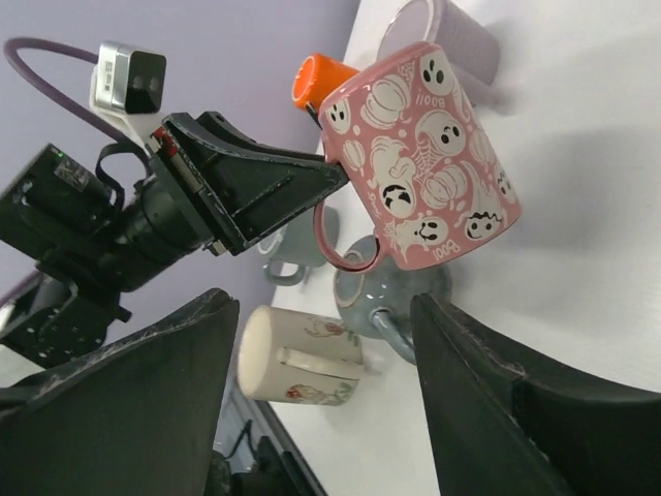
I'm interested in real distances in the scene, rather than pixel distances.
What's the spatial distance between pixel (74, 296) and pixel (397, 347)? 249 mm
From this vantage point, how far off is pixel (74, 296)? 326 mm
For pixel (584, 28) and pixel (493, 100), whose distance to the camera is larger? pixel (493, 100)
